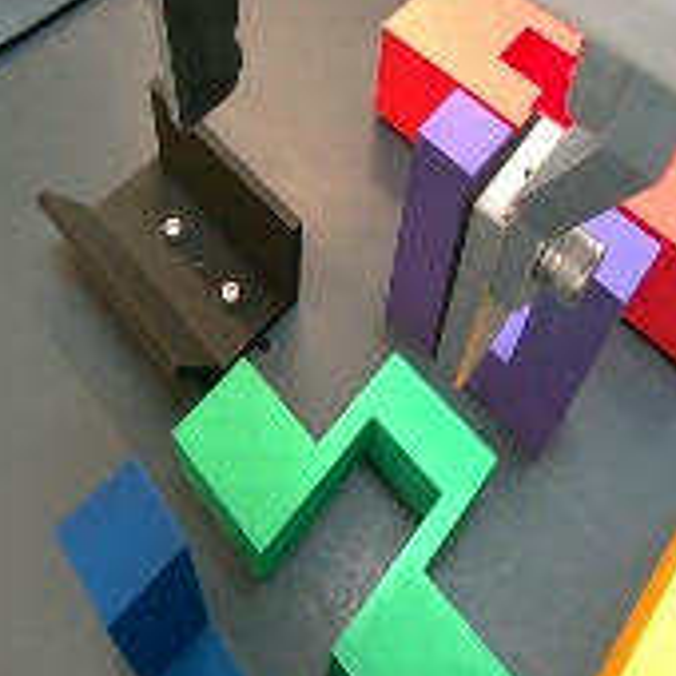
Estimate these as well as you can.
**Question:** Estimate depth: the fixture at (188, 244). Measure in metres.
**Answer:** About 0.354 m.

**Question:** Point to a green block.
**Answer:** (260, 463)

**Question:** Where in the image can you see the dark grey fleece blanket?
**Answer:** I can't see the dark grey fleece blanket here.

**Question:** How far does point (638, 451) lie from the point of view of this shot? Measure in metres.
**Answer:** About 0.326 m.

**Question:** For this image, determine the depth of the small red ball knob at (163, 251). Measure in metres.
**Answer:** This photo doesn't show any small red ball knob.

